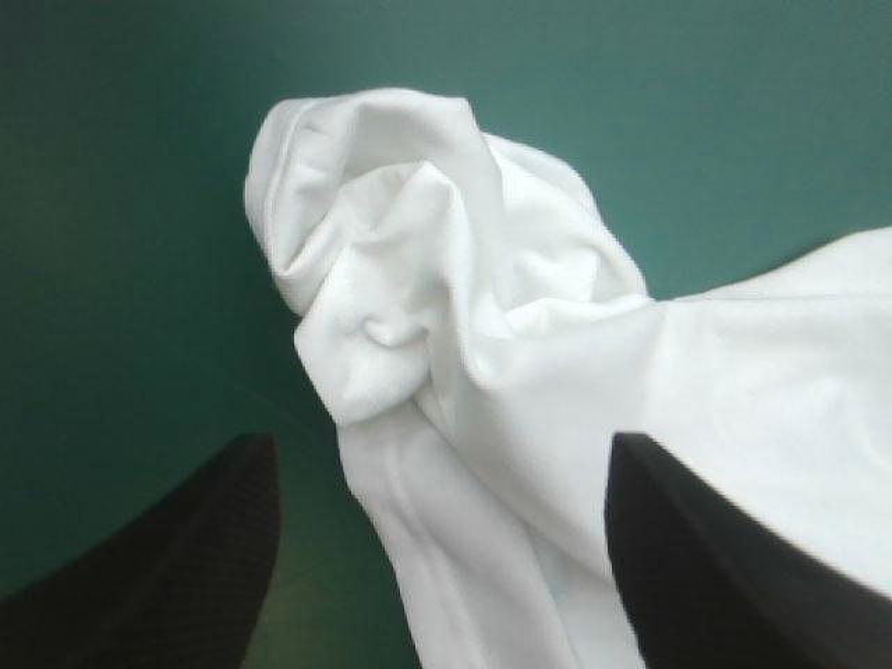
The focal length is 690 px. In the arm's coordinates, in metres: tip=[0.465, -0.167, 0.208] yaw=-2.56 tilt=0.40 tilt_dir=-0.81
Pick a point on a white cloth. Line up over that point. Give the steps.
White cloth: pixel (534, 370)
Spot straight below the gripper: (469, 409)
Gap right in the picture: about 0.021 m
Gap up in the picture: about 0.012 m
Picture right, in the arm's axes = (cos(yaw), sin(yaw)) = (cos(-2.56), sin(-2.56)) = (-0.836, -0.549)
Picture up, in the arm's axes = (-sin(yaw), cos(yaw)) = (0.549, -0.836)
Move = gap right * picture right + gap up * picture up = 0.021 * (-0.836, -0.549) + 0.012 * (0.549, -0.836) = (-0.011, -0.022) m
Goal = tip + move = (0.465, -0.167) + (-0.011, -0.022) = (0.454, -0.189) m
Distance to move = sqrt((-0.011)^2 + (-0.022)^2) = 0.025 m
Lined up already (within 0.02 m)? 0.025 >= 0.02, so no
